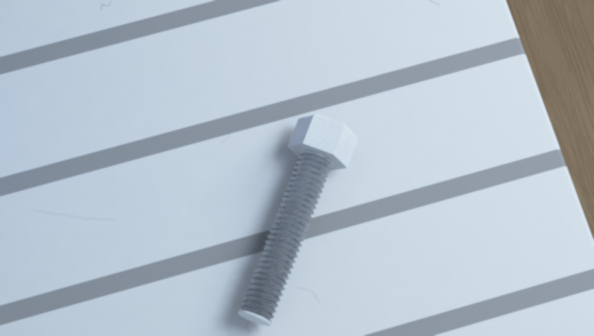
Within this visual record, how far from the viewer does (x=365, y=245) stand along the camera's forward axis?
59.9cm

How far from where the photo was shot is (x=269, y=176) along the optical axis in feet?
1.995

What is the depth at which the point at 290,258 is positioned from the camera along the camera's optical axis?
581 mm

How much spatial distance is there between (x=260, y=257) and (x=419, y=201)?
0.079 metres

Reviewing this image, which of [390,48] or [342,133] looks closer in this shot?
[342,133]

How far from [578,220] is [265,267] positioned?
0.146 m

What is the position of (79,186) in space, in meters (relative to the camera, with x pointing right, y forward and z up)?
(-0.099, 0.606, -0.008)

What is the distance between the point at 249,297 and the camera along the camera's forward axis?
0.576m

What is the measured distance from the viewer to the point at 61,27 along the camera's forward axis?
24.73 inches

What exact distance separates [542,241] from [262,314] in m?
0.133

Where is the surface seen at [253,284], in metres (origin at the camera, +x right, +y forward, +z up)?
(-0.019, 0.575, -0.051)

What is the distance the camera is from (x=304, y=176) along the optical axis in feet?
1.932

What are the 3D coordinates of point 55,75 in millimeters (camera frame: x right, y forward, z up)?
(-113, 621, 43)

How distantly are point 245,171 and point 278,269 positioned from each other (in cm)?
5.5

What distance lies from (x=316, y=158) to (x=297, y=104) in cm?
3.8

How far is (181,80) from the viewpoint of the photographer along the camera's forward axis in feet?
2.038

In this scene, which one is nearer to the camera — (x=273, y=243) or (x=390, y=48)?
(x=273, y=243)

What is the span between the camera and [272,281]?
57.5cm

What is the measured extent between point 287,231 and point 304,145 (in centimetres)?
3.9

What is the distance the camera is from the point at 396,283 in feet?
1.951
